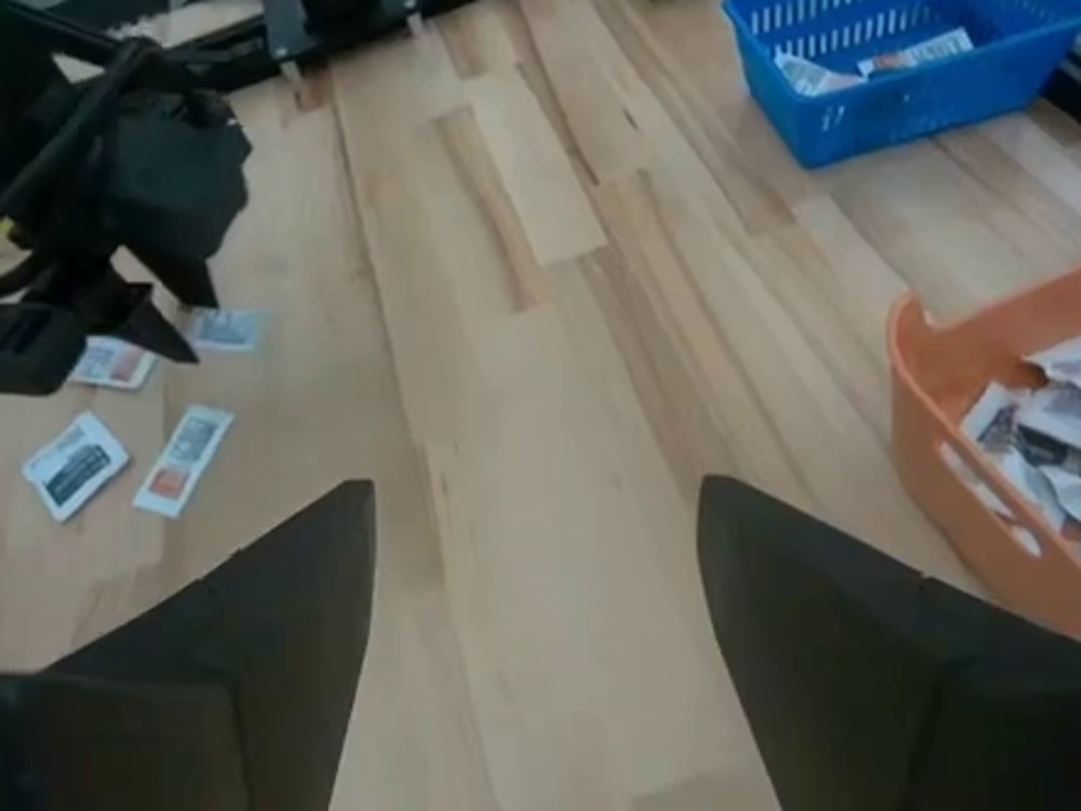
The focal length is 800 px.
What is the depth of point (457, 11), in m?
0.64
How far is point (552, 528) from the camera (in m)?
0.36
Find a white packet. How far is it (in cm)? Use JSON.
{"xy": [167, 488], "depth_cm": 42.4}
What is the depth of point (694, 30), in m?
0.55
